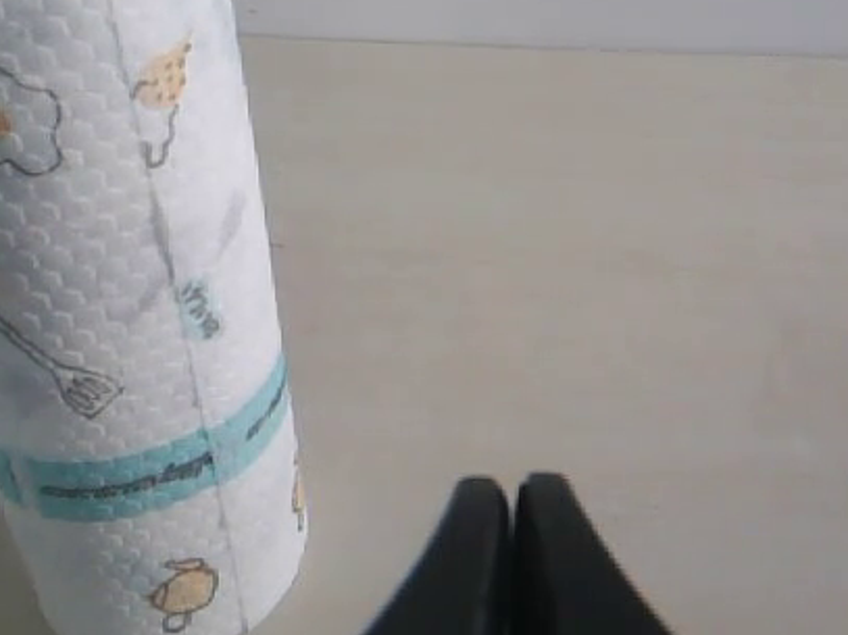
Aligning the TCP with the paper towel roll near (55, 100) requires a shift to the left.
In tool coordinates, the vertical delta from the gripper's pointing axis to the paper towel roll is 3.3 centimeters up.
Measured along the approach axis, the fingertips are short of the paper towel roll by 10.1 centimeters.
